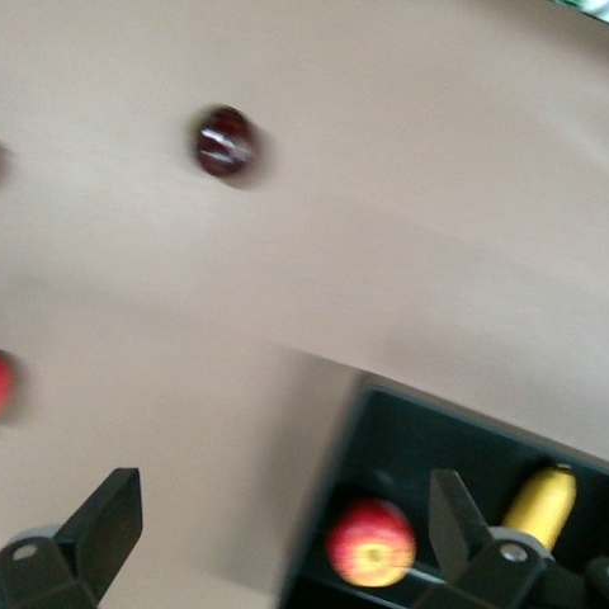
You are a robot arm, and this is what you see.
If the banana stays put and the apple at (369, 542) is nudged so they separate, which way is the apple nudged, right or left, as the camera sees it? -> Left
If a reach ended at the banana instead of the apple, which way must the arm go to fix it, right or left? -> Left
